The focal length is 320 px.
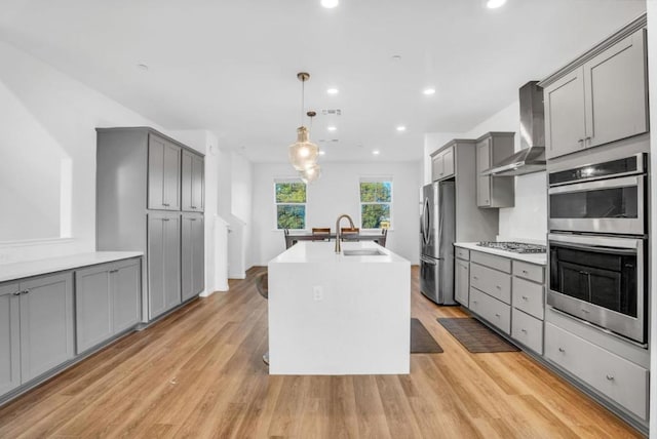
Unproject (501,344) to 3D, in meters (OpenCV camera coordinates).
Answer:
(1.67, 1.21, 3.06)

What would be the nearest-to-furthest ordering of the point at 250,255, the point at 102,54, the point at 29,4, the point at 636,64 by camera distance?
the point at 636,64
the point at 29,4
the point at 102,54
the point at 250,255

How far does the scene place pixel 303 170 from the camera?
3730 millimetres

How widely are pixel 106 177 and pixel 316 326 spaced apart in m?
2.87

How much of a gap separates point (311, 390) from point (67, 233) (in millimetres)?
2821

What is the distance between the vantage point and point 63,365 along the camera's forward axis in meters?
2.48

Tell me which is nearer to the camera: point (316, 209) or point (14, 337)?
point (14, 337)

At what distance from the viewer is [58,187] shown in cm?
304

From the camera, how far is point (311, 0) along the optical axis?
82.3 inches

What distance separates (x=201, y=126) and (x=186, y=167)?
0.91 m

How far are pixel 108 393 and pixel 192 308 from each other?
2159 mm

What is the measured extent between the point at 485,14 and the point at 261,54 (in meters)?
1.78

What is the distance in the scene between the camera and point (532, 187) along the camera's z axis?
3734 mm

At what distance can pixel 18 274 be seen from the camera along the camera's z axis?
6.86ft

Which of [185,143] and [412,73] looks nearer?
[412,73]

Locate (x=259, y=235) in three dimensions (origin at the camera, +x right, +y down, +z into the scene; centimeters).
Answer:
(-177, 41, 807)

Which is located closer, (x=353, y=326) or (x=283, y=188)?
(x=353, y=326)

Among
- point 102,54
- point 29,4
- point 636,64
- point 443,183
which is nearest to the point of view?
point 636,64

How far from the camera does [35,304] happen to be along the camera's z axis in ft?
7.25

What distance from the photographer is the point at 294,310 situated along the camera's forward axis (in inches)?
95.4

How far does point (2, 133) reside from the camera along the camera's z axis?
8.33 feet

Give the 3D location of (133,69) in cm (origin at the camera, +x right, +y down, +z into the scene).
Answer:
(-185, -143, 301)

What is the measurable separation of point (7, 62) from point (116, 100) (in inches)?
48.4
